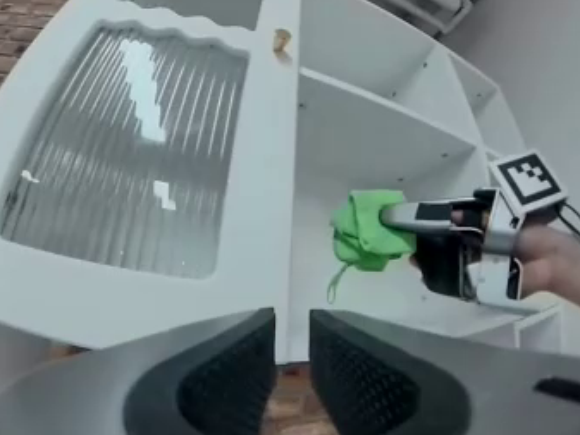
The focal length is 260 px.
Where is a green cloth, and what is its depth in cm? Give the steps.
Location: (367, 245)
Endpoints: (334, 245), (413, 245)
Size in pixels = 413 - 334 = 79 px
Real size: about 9.0 cm
Distance from the camera = focal length * real size / size in pixels = 260 * 9.0 / 79 = 29.6 cm
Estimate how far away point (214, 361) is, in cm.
6.6
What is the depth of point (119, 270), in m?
0.160
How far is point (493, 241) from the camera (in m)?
0.202
